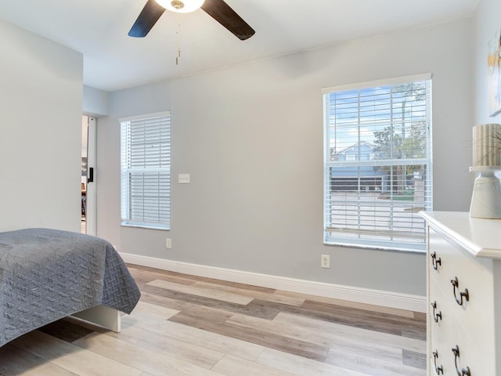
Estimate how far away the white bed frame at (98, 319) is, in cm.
212.1
